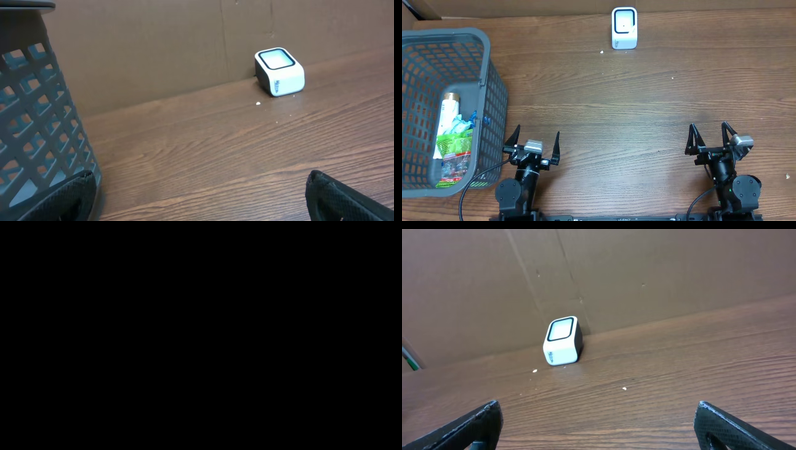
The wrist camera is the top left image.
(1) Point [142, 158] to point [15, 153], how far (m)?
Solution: Best guess: 0.242 metres.
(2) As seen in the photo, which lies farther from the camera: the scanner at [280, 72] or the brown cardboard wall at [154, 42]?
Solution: The farther one is the brown cardboard wall.
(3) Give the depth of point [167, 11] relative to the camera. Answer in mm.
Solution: 525 millimetres or so.
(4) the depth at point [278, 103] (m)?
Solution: Its depth is about 0.470 metres.
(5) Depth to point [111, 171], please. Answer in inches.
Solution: Close to 14.7 inches.
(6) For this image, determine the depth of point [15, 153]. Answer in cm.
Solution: 15.8 centimetres, roughly.
